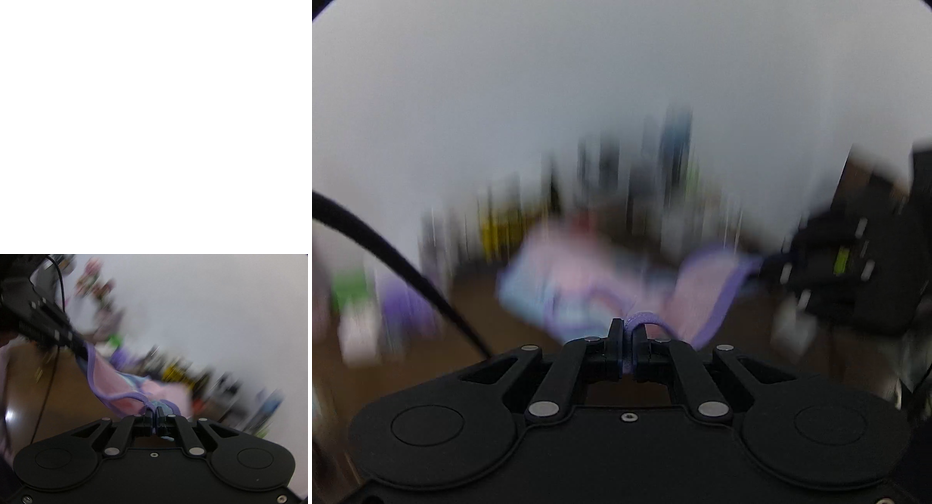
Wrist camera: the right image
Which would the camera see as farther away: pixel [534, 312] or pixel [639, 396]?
pixel [534, 312]

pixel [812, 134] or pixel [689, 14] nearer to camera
pixel [689, 14]

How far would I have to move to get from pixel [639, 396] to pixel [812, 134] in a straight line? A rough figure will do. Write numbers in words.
one thousand sixty-one millimetres

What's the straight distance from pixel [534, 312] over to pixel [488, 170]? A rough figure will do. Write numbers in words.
three hundred eighty-one millimetres

